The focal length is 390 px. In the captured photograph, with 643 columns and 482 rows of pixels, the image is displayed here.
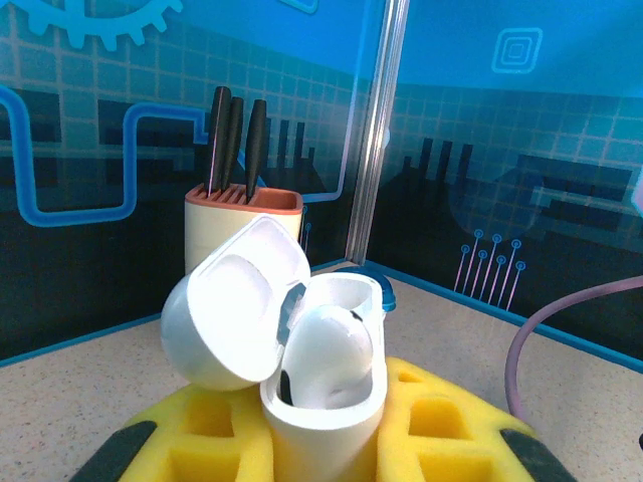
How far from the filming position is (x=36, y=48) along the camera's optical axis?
404 millimetres

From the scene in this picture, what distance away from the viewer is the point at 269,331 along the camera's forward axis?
74mm

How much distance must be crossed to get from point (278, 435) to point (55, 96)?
50.4cm

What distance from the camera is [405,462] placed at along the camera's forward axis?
54 mm

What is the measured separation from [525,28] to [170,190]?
67.1 centimetres

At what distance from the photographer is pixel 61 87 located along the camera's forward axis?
430mm

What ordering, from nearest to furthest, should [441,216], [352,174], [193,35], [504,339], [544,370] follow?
[193,35], [544,370], [504,339], [441,216], [352,174]

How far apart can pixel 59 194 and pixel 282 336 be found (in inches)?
19.34

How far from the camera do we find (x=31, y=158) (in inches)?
16.80

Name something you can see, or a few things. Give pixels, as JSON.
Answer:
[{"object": "white charging case", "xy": [332, 407]}]

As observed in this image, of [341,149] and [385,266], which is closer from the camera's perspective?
[341,149]

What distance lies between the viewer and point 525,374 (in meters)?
0.547

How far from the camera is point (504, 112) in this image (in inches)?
28.83

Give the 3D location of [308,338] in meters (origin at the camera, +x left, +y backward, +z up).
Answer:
(0.002, -0.067, -0.017)

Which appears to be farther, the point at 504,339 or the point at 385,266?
the point at 385,266

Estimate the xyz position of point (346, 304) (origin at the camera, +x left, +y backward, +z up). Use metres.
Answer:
(-0.007, -0.104, -0.017)

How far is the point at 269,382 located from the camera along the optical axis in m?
0.067

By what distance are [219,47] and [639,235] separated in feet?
2.373
